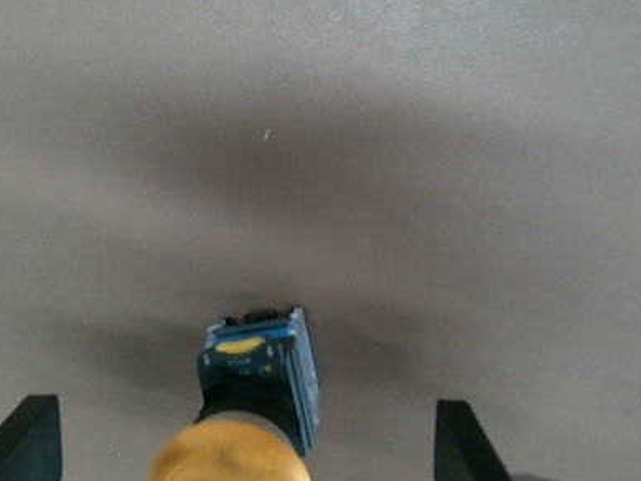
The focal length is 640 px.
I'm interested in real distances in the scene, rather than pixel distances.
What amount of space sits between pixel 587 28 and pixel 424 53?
0.163 ft

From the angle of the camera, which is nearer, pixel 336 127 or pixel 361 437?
pixel 336 127

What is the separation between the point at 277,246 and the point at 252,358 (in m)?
0.045

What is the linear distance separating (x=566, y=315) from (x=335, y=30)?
120 millimetres

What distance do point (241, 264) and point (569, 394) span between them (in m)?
0.119

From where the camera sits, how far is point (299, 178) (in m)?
0.206

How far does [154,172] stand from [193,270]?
3.6cm

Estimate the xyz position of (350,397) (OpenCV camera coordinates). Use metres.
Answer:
(0.010, 0.054, 0.226)

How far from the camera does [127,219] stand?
211mm

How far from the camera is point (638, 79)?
19.6 centimetres

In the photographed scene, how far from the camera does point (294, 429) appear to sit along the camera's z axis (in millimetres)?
180

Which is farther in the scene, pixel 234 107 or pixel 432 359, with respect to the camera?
pixel 432 359

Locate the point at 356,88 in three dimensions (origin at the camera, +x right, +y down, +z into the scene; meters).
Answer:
(0.011, -0.048, 0.198)

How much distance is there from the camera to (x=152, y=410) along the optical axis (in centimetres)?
23.0

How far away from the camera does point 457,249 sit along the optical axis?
21.1cm

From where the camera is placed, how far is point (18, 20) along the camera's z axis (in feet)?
0.638

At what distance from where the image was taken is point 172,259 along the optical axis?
0.215 metres

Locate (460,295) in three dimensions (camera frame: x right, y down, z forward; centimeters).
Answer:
(4.6, 1.8, 21.5)

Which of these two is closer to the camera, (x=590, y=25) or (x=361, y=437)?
(x=590, y=25)

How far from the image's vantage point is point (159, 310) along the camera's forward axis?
0.720 ft

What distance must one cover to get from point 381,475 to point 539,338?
0.242 ft
